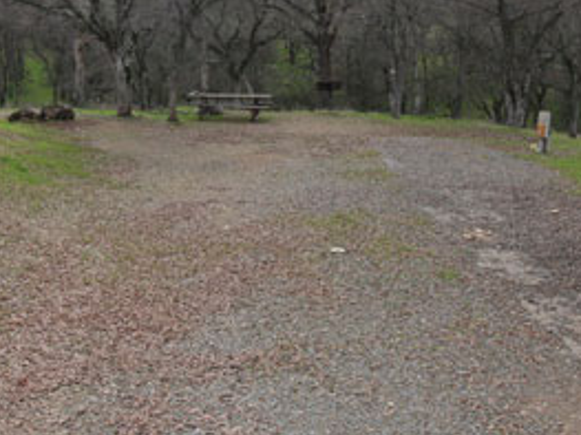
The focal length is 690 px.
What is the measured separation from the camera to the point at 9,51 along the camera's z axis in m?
47.4

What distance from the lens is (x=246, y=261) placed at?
6.91m

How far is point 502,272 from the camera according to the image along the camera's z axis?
6.79 metres

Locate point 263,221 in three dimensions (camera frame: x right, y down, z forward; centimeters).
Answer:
(-35, 3, 851)

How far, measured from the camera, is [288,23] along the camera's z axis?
33.1 metres

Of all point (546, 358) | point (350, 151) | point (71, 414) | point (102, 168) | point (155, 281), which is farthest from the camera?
point (350, 151)

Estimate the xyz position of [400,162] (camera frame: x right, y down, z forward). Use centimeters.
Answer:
(211, -112, 1364)

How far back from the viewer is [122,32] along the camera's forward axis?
75.7 ft

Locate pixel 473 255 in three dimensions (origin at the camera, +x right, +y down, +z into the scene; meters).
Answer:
(1.85, 0.35, 7.33)

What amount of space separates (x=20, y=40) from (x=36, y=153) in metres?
38.6

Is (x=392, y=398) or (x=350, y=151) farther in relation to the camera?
(x=350, y=151)

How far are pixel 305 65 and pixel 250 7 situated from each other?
14996mm

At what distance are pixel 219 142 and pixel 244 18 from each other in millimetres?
18019

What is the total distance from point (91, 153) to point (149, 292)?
9.58 m

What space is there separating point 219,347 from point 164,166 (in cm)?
882

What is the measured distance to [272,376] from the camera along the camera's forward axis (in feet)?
14.7

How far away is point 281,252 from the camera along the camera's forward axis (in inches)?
283

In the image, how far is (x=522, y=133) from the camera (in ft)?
68.9

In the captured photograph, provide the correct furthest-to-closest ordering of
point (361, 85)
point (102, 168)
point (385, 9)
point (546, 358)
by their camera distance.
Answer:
point (361, 85) > point (385, 9) > point (102, 168) > point (546, 358)

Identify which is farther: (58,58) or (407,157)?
(58,58)

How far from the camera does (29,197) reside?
9433 mm

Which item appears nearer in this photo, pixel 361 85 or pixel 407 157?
pixel 407 157

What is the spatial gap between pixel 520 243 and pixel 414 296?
241 cm
